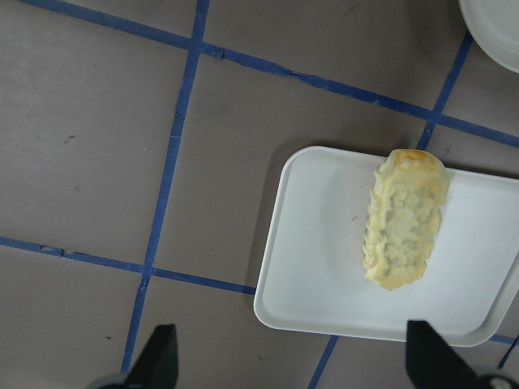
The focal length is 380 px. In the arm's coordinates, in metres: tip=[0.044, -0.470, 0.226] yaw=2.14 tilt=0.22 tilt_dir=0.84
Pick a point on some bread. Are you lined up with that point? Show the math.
Bread: at (408, 194)
Where the gripper would land: (258, 179)
Error right in the image ≈ 0.133 m
Error up in the image ≈ -0.006 m
Image right, in the arm's axes = (cos(yaw), sin(yaw)) = (cos(2.14), sin(2.14)) = (-0.539, 0.842)
Image up, in the arm's axes = (-sin(yaw), cos(yaw)) = (-0.842, -0.539)
Move = error right * image right + error up * image up = 0.133 * (-0.539, 0.842) + (-0.006) * (-0.842, -0.539) = (-0.067, 0.115) m
Goal = tip + move = (0.044, -0.470) + (-0.067, 0.115) = (-0.023, -0.355) m
Distance to move = sqrt((-0.067)^2 + 0.115^2) = 0.133 m
Lined up (within 0.02 m)? 0.133 >= 0.02, so no
